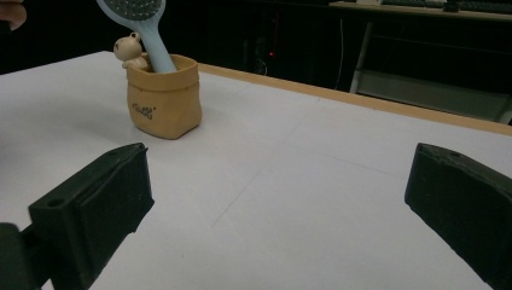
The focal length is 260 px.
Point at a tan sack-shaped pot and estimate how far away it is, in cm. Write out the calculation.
Position in the image: (164, 105)
Edges: (127, 100), (198, 94)
Apparent size = √((198 − 127)² + (100 − 94)²) = 71 px
Actual size ≈ 7.8 cm
Distance from the camera = focal length × actual size / apparent size = 260 × 7.8 / 71 = 28.6 cm
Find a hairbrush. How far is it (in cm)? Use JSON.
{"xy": [135, 13], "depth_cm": 26.8}
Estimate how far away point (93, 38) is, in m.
1.176
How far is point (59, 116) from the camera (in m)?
0.336
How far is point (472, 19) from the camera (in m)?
0.829
